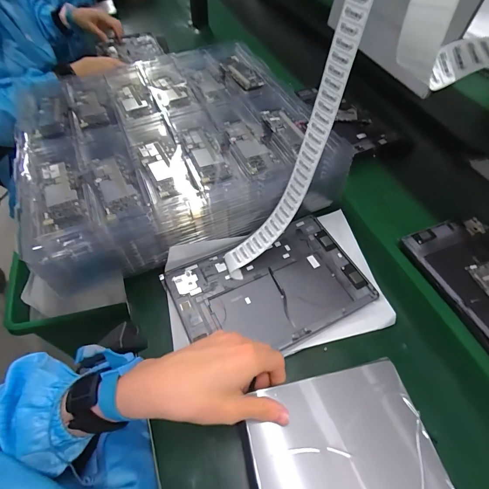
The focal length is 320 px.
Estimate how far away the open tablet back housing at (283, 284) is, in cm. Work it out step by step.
Edge pixels: (185, 330), (348, 256)
Physical span ~ 25.1 cm
Span in pixels = sqrt((348 - 185)**2 + (330 - 256)**2) = 179 px
Distance from the camera = focal length * physical span / span in pixels = 320 * 25.1 / 179 = 44.9 cm
